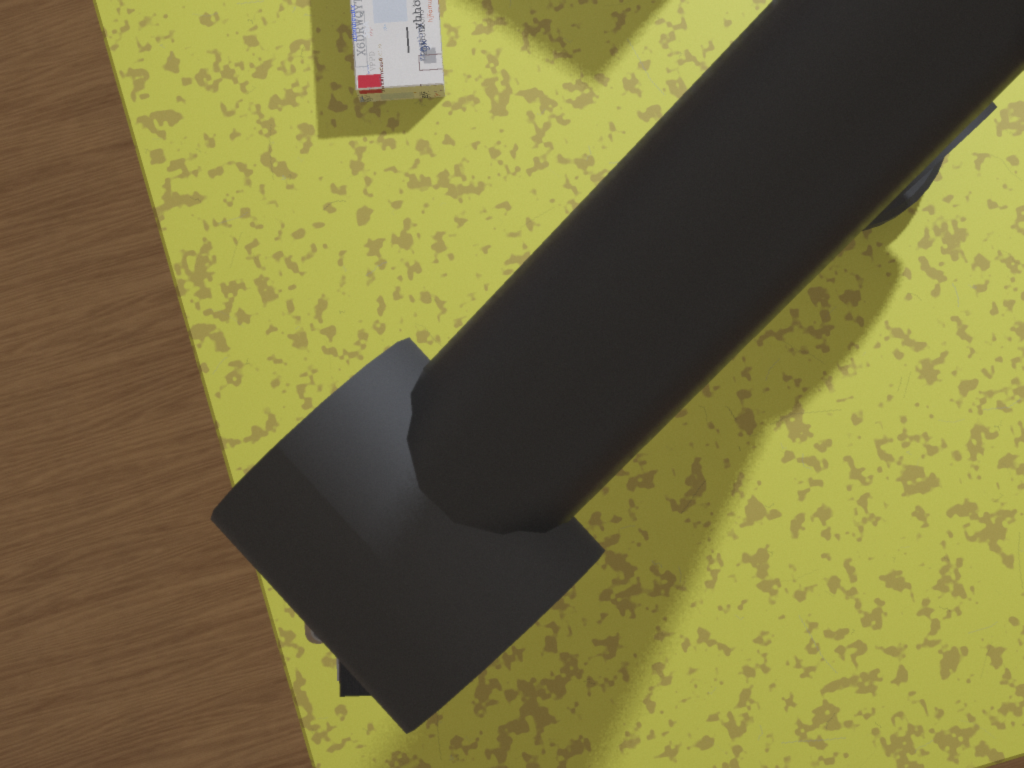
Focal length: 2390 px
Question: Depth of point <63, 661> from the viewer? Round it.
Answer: 2.2 m

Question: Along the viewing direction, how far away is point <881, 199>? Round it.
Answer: 0.7 m

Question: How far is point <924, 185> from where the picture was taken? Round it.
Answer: 1.3 m

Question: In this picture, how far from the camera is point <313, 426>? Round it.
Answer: 0.7 m

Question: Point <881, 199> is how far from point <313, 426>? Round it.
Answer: 0.2 m

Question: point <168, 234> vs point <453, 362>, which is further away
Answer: point <168, 234>

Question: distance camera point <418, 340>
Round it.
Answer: 1.3 m

